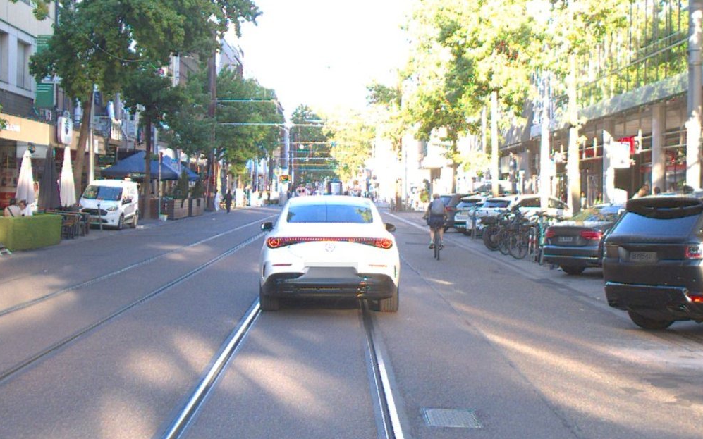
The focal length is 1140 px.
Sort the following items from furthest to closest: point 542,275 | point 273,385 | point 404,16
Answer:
point 404,16 → point 542,275 → point 273,385

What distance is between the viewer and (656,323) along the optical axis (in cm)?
1467

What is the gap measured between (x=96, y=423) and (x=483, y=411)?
2782mm

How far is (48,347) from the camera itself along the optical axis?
11.5 meters

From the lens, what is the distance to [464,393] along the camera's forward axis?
902cm

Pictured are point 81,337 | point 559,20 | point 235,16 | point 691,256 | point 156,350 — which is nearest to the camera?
point 156,350

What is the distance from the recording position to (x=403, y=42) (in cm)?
5765

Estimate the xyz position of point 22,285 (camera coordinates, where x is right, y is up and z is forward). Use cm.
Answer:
(-541, -104, 1878)

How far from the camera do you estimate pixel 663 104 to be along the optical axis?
113ft

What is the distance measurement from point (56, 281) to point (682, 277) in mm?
11086

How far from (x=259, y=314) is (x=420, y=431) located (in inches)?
289

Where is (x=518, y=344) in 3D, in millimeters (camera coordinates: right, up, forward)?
(1754, -1257, 11992)

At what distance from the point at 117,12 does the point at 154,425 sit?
32.9 m

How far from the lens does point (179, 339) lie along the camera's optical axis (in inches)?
473

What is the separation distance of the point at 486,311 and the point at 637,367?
4851 millimetres

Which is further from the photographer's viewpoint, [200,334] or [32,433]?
[200,334]

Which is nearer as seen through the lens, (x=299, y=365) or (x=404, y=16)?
(x=299, y=365)

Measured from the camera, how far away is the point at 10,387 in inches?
354

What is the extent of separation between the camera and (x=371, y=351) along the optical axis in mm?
11305

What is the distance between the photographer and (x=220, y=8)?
1690 inches

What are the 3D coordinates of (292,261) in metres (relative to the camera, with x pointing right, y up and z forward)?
(-0.72, -0.49, 13.86)

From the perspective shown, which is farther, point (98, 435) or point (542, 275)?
point (542, 275)

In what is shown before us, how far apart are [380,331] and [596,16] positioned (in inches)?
646
